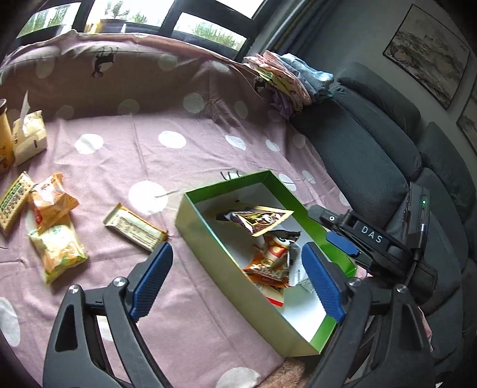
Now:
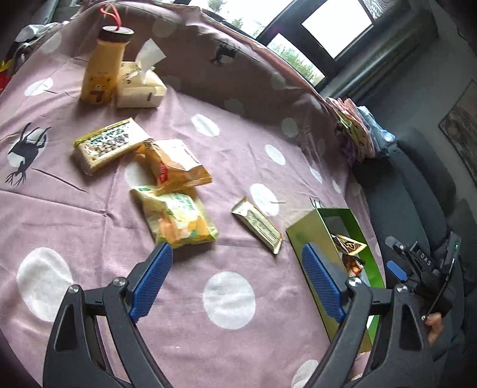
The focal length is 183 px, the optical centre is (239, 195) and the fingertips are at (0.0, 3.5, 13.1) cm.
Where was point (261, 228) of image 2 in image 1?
[135, 232]
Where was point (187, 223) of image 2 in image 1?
[59, 251]
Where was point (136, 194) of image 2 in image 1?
[30, 238]
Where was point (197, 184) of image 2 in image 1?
[67, 211]
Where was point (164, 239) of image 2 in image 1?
[46, 270]
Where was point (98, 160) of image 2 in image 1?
[6, 222]
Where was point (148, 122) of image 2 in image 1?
[38, 167]
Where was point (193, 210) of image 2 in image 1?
[64, 238]
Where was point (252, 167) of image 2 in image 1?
[137, 166]
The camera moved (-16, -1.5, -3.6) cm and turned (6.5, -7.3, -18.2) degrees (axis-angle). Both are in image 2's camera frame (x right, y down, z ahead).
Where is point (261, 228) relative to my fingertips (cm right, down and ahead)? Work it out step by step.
Same point in image 1: (135, 232)
Lens distortion: too large to triangulate
Depth by eye ≈ 26.7 cm
Right of the camera = (x − centre x) × depth ÷ focal length = (261 − 239) × 26.7 ÷ 183 = 3.2 cm
Down from the camera = (y − centre y) × depth ÷ focal length = (228 − 195) × 26.7 ÷ 183 = 4.8 cm
Offset = (right, down, depth) − fingertips = (3.2, 4.8, 26.7) − (0.0, 3.5, 13.1) = (3.2, 1.3, 13.6) cm
If I closed now, would that point be between the fingertips? no
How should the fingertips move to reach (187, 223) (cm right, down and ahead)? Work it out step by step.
Same point in image 1: (59, 251)
Lens distortion: too large to triangulate
Depth by eye ≈ 19.0 cm
Right of the camera = (x − centre x) × depth ÷ focal length = (187 − 239) × 19.0 ÷ 183 = -5.4 cm
Down from the camera = (y − centre y) × depth ÷ focal length = (223 − 195) × 19.0 ÷ 183 = 2.9 cm
Offset = (right, down, depth) − fingertips = (-5.4, 2.9, 19.0) − (0.0, 3.5, 13.1) = (-5.4, -0.6, 5.9) cm
If I closed now, would that point be between the fingertips? no
